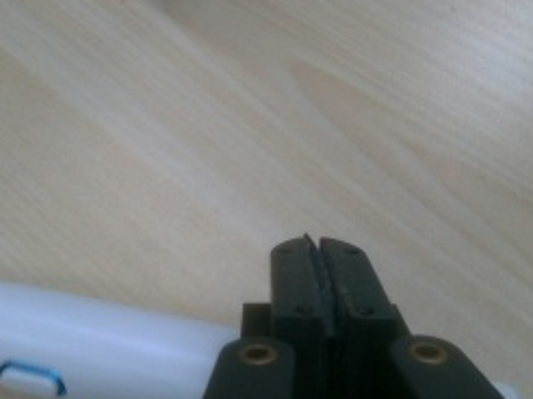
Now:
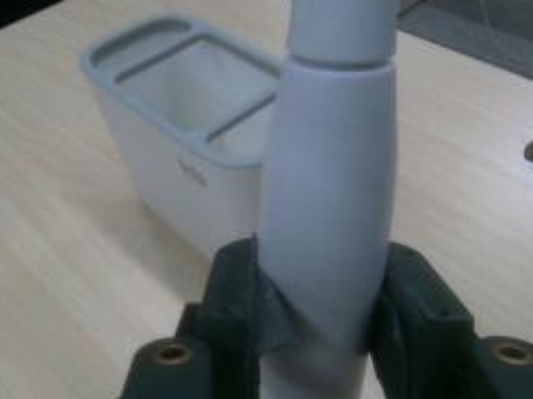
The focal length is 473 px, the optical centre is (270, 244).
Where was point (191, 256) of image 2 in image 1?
out of view
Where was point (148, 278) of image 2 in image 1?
out of view
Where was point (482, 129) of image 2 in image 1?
out of view
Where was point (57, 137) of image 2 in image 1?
out of view
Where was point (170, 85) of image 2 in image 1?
out of view
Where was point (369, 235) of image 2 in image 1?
moved
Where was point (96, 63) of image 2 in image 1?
out of view
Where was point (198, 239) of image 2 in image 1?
out of view
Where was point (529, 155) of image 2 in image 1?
out of view
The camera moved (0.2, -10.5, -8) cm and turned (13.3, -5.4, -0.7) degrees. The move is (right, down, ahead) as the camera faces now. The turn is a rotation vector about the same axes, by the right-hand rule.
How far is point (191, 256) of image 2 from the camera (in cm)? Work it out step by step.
Same point in image 1: out of view, so can't triangulate
Depth by eye ≈ 31.9 cm
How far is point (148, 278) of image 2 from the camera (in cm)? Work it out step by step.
Same point in image 1: out of view, so can't triangulate
Depth by eye ≈ 31.1 cm
